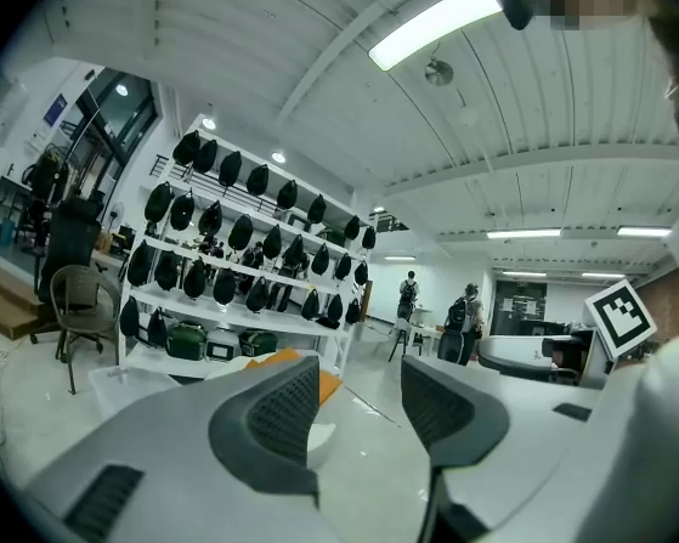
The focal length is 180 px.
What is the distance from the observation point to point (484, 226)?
9.449 ft

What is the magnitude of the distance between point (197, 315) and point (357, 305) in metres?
1.433

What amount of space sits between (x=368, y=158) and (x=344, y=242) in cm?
133.0

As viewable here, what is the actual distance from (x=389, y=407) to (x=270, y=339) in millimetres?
1391

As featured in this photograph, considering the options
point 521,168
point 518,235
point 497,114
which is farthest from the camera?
point 518,235

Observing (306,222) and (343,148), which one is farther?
(343,148)

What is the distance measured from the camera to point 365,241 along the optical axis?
1.988 metres

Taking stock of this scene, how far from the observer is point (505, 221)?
241.6 centimetres

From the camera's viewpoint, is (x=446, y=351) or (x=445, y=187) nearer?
(x=446, y=351)

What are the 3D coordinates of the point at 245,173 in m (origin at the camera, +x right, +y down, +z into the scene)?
(-0.831, -0.845, 1.419)

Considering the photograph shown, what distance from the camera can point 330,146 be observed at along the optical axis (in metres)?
2.244

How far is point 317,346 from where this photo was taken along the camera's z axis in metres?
2.390

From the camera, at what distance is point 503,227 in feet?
8.643

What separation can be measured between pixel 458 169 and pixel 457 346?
2.202 m

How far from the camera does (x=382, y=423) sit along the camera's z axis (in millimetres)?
1355

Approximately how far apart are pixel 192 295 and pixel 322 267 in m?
1.029

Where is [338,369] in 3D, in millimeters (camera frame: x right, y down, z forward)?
(-30, 1096, 1923)

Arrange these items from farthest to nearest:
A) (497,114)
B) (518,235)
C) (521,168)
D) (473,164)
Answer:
1. (518,235)
2. (473,164)
3. (521,168)
4. (497,114)

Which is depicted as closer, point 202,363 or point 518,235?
point 202,363

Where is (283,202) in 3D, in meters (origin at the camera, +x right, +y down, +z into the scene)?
(-0.455, -0.550, 1.406)

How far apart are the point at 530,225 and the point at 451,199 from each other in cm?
162.9

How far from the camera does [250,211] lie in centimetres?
130.2

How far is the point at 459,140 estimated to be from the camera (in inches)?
58.63
